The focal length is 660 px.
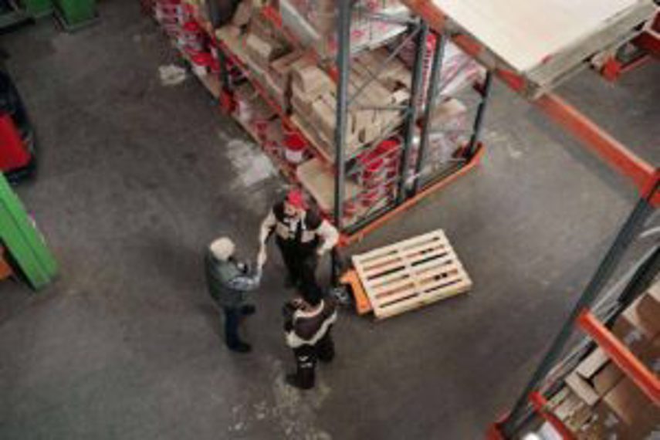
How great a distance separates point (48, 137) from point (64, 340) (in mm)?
3379

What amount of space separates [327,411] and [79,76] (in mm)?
6658

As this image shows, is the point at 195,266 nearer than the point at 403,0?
No

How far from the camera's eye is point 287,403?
731 cm

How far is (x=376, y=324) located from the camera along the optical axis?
25.7 feet

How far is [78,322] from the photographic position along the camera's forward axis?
793 centimetres

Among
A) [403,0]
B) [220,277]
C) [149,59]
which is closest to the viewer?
[403,0]

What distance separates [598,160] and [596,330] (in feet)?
17.3

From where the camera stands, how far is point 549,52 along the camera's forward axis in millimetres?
4066

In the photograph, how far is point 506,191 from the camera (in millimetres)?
8953

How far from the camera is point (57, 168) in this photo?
9.35 metres

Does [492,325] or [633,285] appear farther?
[492,325]

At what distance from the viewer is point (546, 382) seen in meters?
5.89

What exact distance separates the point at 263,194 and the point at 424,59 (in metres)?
3.23

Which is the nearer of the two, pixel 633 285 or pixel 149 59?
pixel 633 285

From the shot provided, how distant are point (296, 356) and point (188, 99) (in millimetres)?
4931

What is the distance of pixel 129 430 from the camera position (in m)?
7.17

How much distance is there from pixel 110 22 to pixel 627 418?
986 centimetres

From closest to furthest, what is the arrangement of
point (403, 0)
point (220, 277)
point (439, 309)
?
point (403, 0) < point (220, 277) < point (439, 309)

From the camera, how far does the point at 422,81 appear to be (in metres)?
7.02

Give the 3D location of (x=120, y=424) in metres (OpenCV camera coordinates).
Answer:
(-2.28, 2.23, 7.21)

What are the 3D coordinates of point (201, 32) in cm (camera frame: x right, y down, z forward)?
(-185, -270, 950)

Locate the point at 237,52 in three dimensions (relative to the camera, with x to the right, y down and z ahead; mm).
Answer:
(-1153, -2081, 8234)
